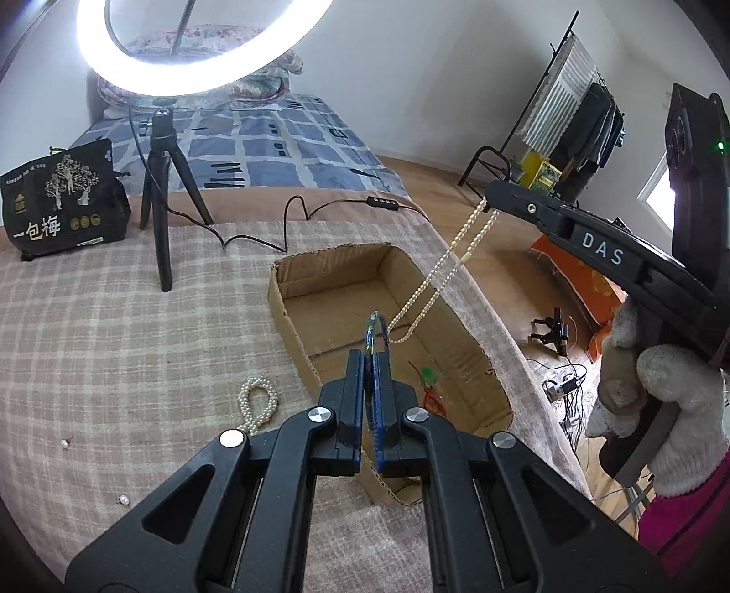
how far the blue patterned bedspread at (283, 141) from the open cardboard box at (292, 328)
Roughly is fine.
Answer: ~644 mm
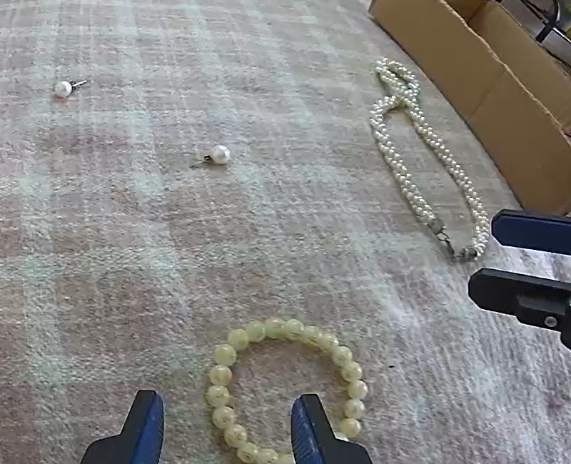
how far pixel (482, 133) from pixel (322, 253)
Roughly is fine.
Answer: ~200 mm
